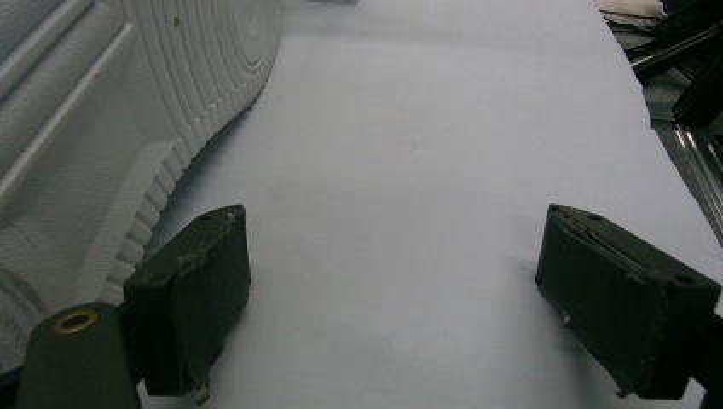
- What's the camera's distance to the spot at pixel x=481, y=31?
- 193 mm.
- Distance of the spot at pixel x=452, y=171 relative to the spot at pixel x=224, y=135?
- 88 mm.
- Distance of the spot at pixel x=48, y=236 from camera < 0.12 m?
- Yes.
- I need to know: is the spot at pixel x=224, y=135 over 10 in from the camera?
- No.
